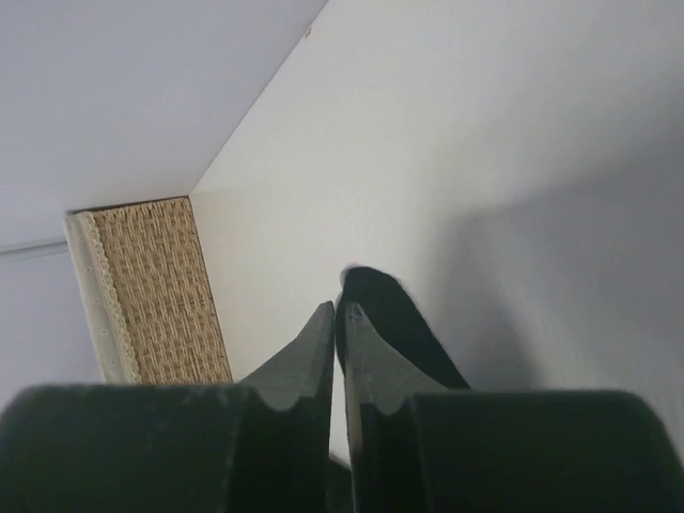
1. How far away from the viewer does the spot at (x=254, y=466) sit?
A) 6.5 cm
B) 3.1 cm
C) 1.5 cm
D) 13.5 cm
B) 3.1 cm
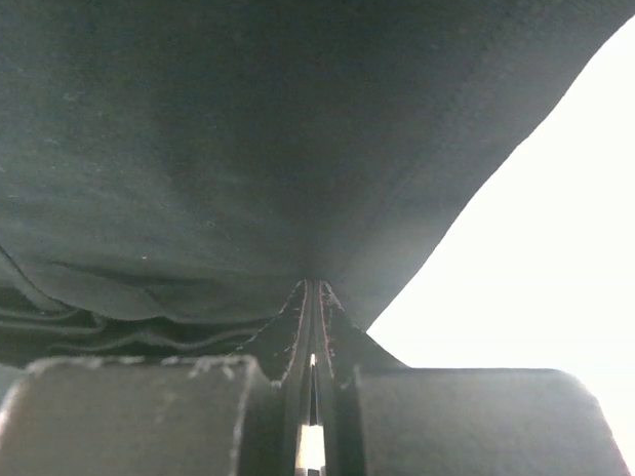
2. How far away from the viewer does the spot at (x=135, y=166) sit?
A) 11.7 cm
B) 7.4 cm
A) 11.7 cm
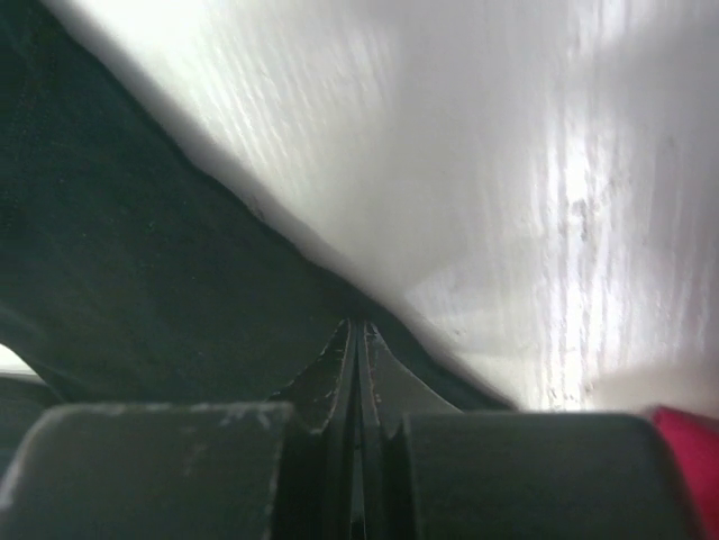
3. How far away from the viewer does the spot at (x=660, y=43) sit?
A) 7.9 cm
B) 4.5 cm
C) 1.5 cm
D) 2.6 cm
A) 7.9 cm
